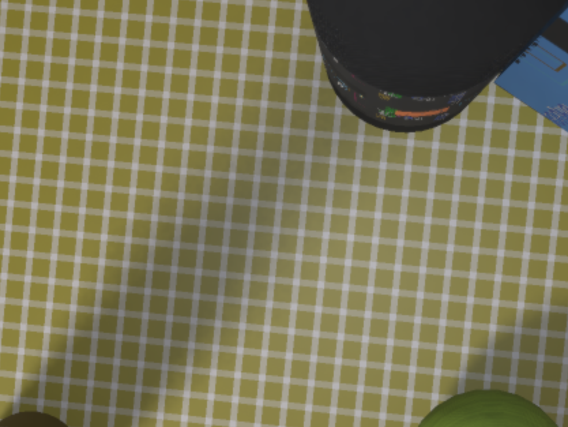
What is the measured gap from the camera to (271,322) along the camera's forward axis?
0.508 metres

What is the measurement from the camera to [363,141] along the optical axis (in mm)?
503

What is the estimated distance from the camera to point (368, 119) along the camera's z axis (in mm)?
479

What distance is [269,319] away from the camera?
1.665 feet

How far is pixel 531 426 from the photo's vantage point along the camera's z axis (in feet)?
1.429

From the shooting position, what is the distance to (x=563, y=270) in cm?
49.4
